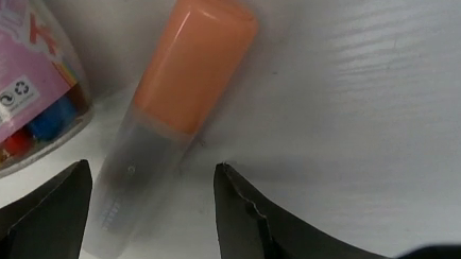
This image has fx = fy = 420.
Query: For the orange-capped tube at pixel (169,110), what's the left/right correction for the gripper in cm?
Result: 0.6 cm right
